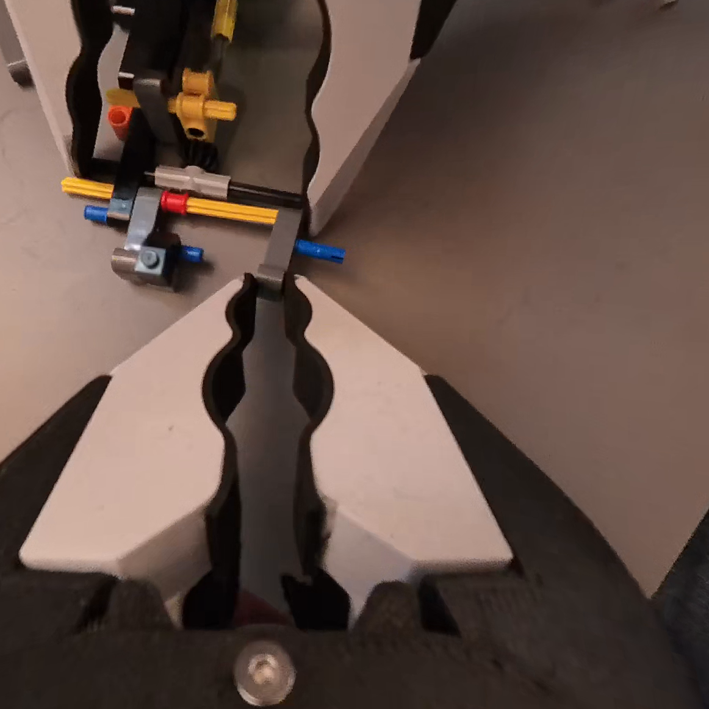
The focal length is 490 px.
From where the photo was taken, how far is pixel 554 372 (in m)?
0.19

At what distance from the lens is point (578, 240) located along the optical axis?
0.20m

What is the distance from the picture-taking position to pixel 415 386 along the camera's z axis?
0.10 m

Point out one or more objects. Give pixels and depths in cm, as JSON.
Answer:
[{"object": "red bush", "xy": [172, 201], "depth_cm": 14.8}, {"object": "yellow axle", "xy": [234, 211], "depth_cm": 15.0}, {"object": "grey beam", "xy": [277, 252], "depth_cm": 14.9}, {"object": "lego assembly", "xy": [183, 138], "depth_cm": 14.8}]

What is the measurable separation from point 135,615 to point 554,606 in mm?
49

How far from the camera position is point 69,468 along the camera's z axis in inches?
2.74

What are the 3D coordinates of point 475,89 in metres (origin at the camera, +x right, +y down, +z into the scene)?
(0.042, -0.100, 0.191)

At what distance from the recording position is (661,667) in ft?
0.20

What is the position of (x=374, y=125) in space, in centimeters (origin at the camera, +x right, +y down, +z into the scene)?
(0.3, -5.9, 12.5)

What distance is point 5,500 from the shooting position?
64 mm

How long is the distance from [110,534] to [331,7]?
0.360 feet

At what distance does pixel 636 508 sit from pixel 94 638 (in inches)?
7.26

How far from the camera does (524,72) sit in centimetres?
19.7

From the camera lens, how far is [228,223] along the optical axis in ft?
0.52
